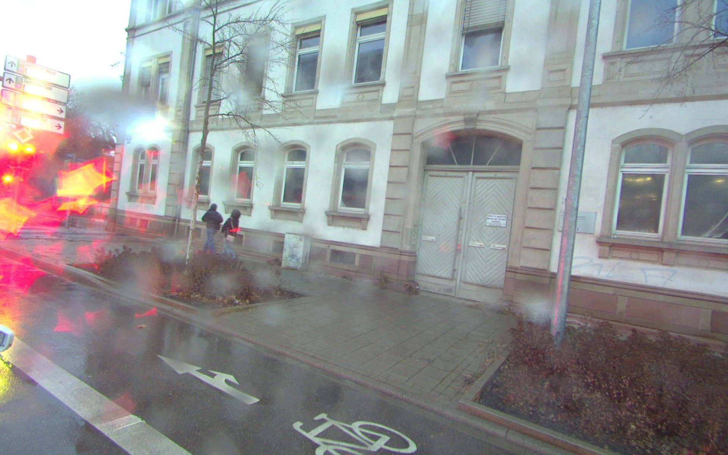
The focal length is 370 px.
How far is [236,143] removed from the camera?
13.7 m

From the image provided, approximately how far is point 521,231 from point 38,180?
7510 centimetres

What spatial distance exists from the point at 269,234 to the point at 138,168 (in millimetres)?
9090

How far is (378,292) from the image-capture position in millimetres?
9721

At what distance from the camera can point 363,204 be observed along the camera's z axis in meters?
10.8

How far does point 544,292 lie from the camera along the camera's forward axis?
8004mm

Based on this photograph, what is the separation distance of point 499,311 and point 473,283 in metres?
1.32

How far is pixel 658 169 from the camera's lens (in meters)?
7.35

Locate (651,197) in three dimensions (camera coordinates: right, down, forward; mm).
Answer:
(5655, -760, 7410)

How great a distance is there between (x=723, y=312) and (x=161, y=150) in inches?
721

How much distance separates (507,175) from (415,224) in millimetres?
2562

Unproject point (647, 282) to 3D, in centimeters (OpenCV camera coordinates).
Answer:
(544, 83, 721)

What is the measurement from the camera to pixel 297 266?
11273 mm

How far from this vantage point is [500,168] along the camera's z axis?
30.0 feet

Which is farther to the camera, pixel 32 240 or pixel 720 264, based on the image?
pixel 32 240

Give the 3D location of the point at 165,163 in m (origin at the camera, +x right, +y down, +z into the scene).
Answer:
(-8.39, -2.99, 15.73)

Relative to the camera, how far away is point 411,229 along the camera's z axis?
987cm

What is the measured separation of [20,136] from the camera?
13.3 meters

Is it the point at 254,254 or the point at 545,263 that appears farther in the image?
the point at 254,254

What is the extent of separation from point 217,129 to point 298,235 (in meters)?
6.07

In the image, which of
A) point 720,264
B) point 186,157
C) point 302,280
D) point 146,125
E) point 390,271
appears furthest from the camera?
point 146,125

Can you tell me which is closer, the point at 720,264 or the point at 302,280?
the point at 720,264

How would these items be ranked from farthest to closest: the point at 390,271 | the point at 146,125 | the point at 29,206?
the point at 29,206
the point at 146,125
the point at 390,271
